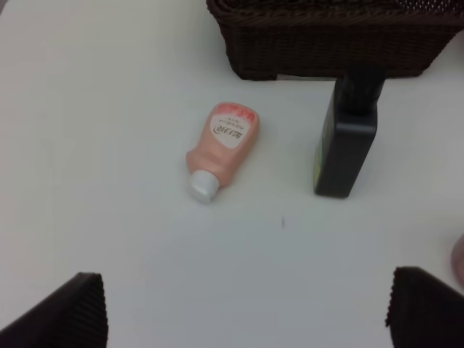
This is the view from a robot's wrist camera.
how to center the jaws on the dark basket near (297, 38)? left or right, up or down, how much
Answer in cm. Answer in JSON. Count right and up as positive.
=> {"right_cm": 6.5, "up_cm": 2.8}
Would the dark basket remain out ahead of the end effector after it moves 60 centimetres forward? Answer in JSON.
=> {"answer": false}
